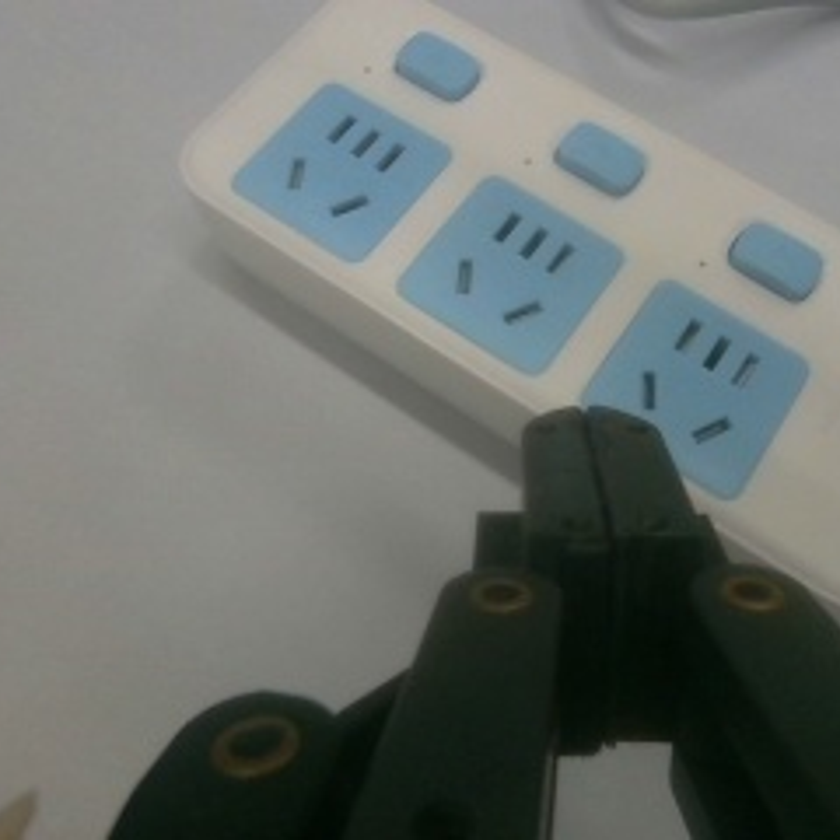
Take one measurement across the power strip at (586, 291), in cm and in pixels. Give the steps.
Physical size ≈ 7.3 cm
Endpoints: (505, 437), (672, 137)
Apparent size = sqrt((672 - 505)^2 + (437 - 137)^2) = 343 px
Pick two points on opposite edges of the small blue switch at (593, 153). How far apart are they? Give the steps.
Physical size ≈ 1.8 cm
Endpoints: (564, 136), (639, 181)
Apparent size = sqrt((639 - 564)^2 + (181 - 136)^2) = 87 px
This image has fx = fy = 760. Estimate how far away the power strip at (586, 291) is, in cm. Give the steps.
Depth = focal length * physical size / apparent size = 760 * 7.3 / 343 = 16.2 cm
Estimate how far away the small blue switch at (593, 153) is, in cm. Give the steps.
Depth = focal length * physical size / apparent size = 760 * 1.8 / 87 = 15.7 cm
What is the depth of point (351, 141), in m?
0.158
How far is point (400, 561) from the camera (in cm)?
16.0
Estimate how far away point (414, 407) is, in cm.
17.1
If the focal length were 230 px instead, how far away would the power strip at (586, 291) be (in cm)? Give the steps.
Depth = focal length * physical size / apparent size = 230 * 7.3 / 343 = 4.9 cm
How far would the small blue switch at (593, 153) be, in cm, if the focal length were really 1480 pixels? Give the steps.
Depth = focal length * physical size / apparent size = 1480 * 1.8 / 87 = 30.6 cm
